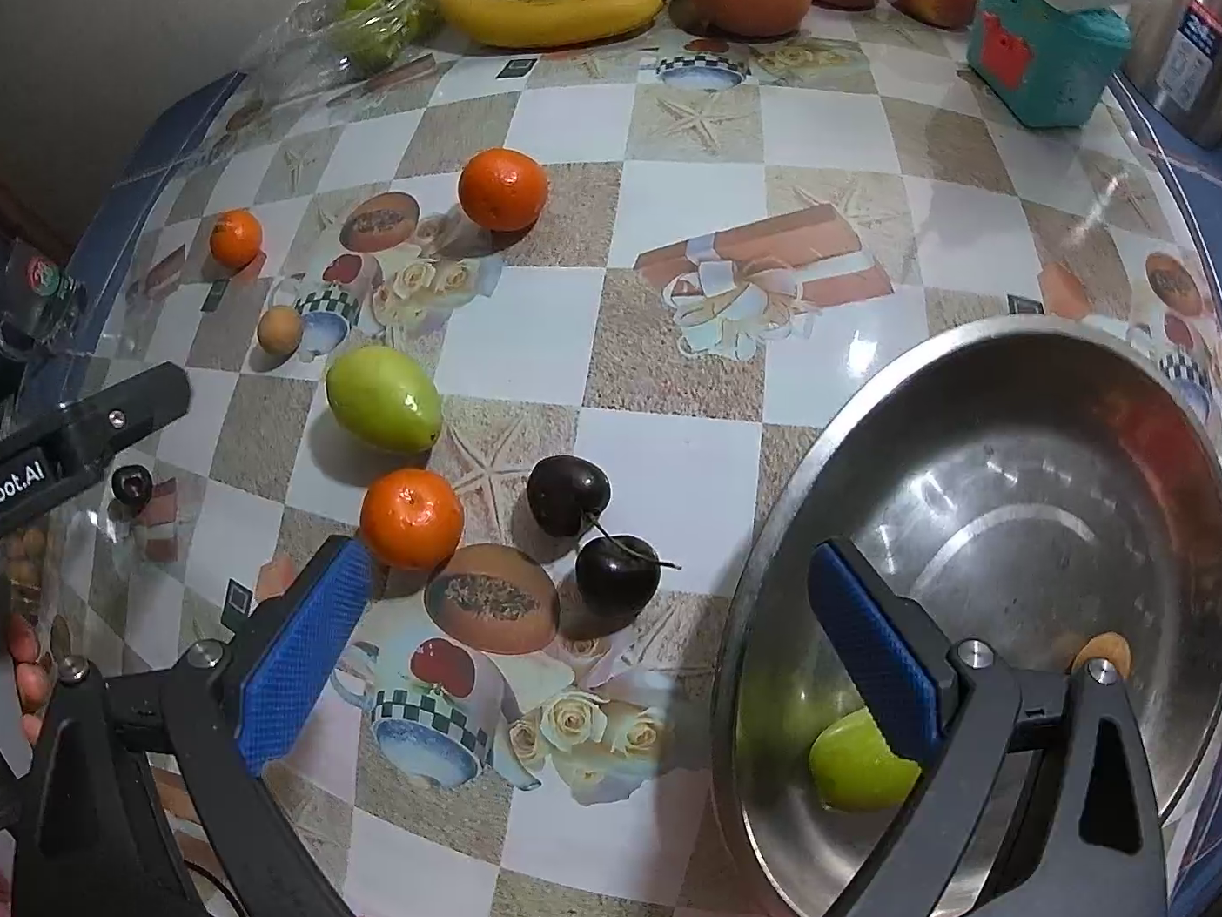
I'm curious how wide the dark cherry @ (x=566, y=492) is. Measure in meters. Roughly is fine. About 0.03 meters.
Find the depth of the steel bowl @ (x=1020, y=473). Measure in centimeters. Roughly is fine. About 15 centimeters.
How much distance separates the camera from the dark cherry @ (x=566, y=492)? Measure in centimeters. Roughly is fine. About 17 centimeters.
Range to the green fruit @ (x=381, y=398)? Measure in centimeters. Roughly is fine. About 18 centimeters.
